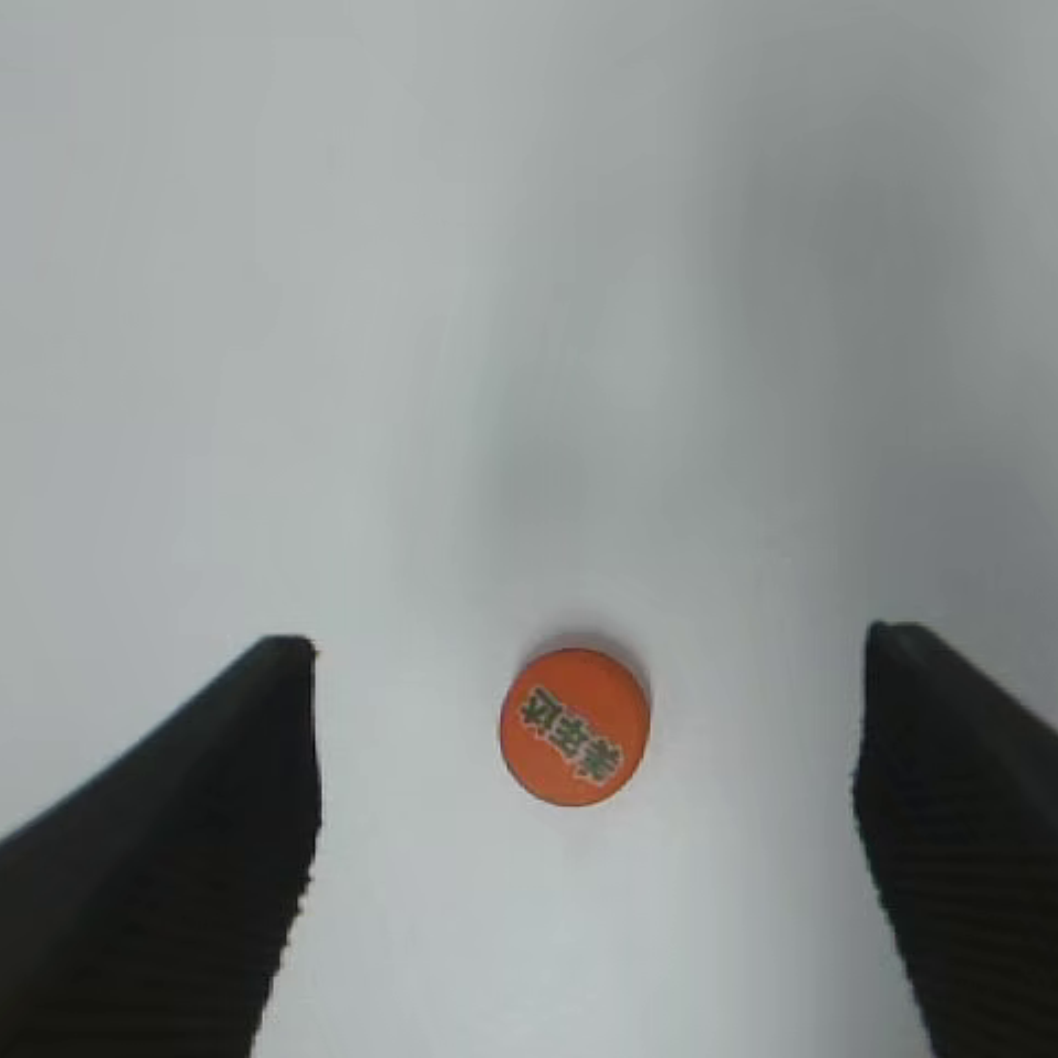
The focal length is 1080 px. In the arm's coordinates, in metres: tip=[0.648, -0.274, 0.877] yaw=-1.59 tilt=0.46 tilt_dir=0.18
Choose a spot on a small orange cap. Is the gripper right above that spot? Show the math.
Small orange cap: pixel (576, 721)
Spot straight below the gripper: (628, 628)
Error right in the image ≈ -0.010 m
Error up in the image ≈ -0.015 m
Image right, in the arm's axes = (cos(yaw), sin(yaw)) = (cos(-1.59), sin(-1.59)) = (-0.019, -1.000)
Image up, in the arm's axes = (-sin(yaw), cos(yaw)) = (1.000, -0.019)
Move = error right × image right + error up × image up = -0.010 × (-0.019, -1.000) + (-0.015) × (1.000, -0.019) = (-0.015, 0.010) m
Target = tip + move = (0.648, -0.274) + (-0.015, 0.010) = (0.633, -0.264) m
Distance to move = √((-0.015)² + 0.010²) = 0.018 m
Lined up (within 0.02 m)? 0.018 < 0.02, so yes
